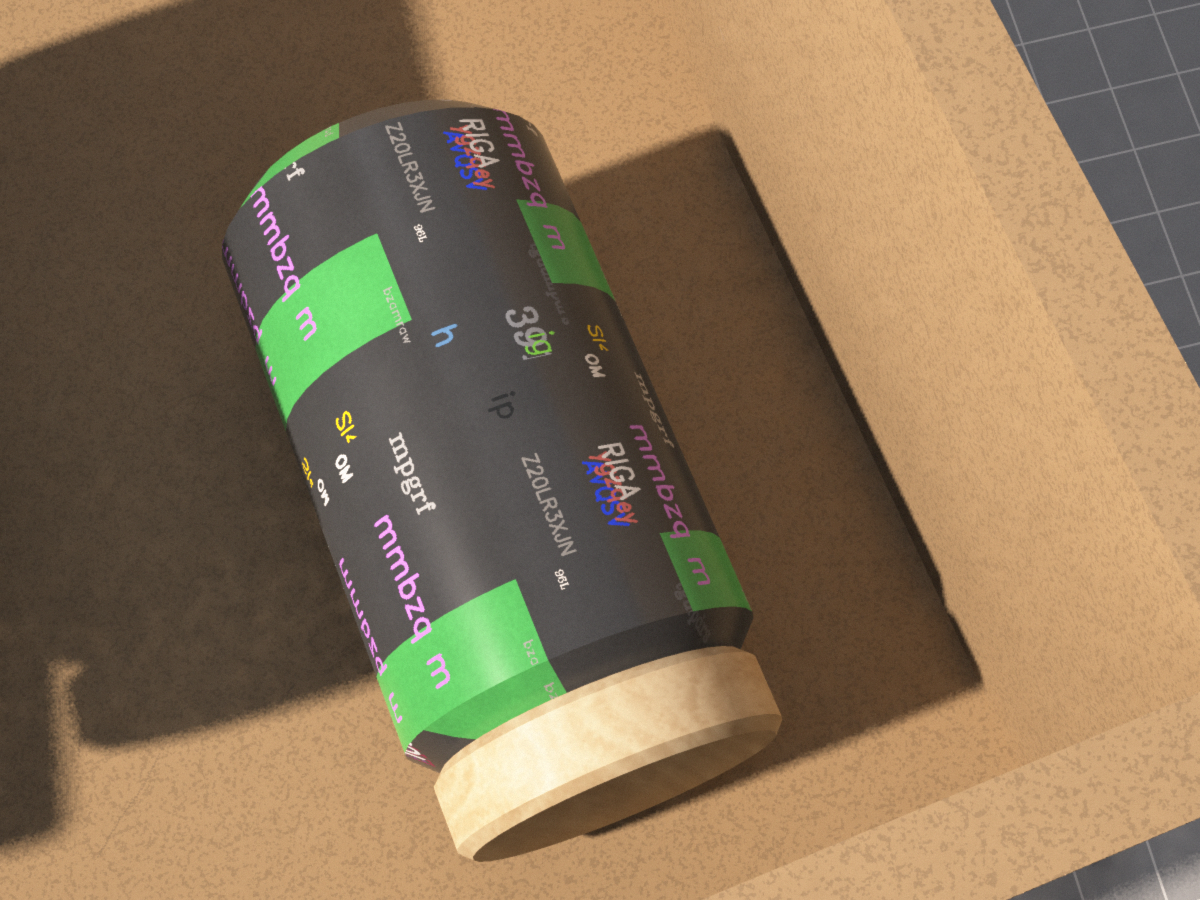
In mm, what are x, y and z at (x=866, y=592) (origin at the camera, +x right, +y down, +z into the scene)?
(51, 27, 354)

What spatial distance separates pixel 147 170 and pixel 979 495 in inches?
7.35

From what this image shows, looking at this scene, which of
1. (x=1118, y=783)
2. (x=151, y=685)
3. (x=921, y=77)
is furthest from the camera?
(x=151, y=685)

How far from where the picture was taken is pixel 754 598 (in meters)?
0.35

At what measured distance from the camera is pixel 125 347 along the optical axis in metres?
0.37

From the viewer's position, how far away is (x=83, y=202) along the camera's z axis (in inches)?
15.04

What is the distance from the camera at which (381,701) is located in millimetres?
349

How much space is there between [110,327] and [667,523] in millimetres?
136

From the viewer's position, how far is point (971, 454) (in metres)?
0.30

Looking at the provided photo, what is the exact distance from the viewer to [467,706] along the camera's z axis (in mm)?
291

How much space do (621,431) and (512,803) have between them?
0.06m

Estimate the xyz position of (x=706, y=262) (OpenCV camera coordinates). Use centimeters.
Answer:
(2.2, -3.8, 37.6)

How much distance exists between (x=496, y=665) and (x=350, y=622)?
72 millimetres

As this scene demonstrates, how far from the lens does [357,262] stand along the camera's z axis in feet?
1.01

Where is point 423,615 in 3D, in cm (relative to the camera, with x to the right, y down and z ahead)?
(-2.8, 2.6, 29.6)

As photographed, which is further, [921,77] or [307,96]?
[307,96]

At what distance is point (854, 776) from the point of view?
0.34m

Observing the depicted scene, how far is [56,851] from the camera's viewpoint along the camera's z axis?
341mm

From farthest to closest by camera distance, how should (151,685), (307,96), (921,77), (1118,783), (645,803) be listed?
(307,96)
(151,685)
(645,803)
(921,77)
(1118,783)

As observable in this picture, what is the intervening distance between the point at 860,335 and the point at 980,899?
13.8 cm

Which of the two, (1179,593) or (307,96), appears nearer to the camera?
(1179,593)

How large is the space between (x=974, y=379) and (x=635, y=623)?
64mm
